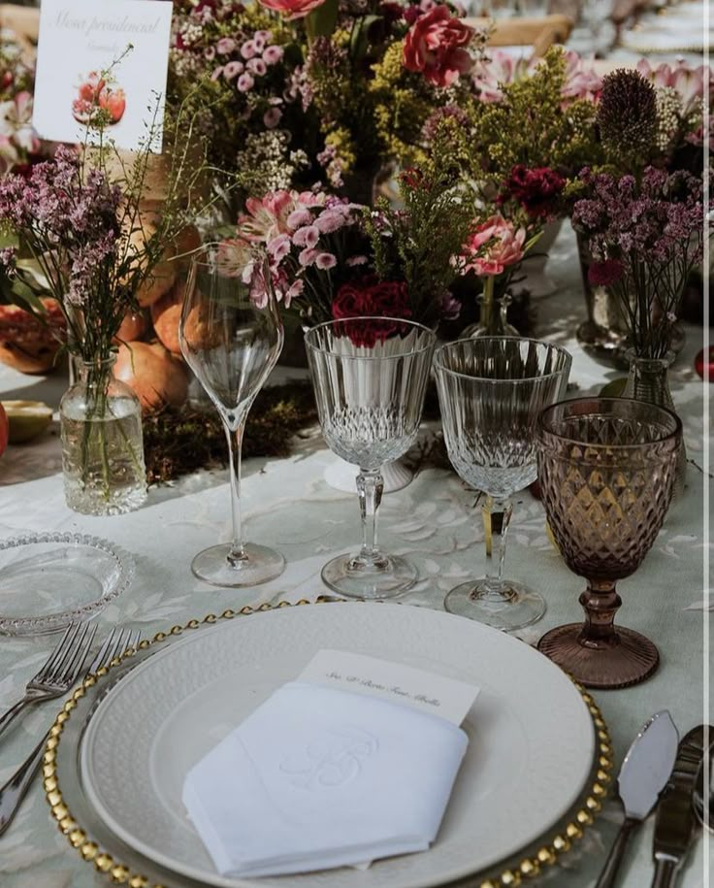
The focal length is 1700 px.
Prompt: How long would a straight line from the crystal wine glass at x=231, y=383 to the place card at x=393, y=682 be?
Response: 11.7in.

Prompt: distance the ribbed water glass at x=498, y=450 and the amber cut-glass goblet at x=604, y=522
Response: 4.0in.

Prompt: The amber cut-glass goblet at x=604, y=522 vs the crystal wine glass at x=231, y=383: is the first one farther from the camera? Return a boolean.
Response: False

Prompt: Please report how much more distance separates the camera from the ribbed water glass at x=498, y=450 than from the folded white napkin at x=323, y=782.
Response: 8.0in.

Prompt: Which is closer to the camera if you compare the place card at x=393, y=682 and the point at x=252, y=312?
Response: The place card at x=393, y=682.

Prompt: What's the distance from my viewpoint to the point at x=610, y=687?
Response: 39.0in.

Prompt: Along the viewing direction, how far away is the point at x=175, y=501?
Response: 49.9in.

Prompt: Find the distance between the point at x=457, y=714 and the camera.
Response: 35.8in.

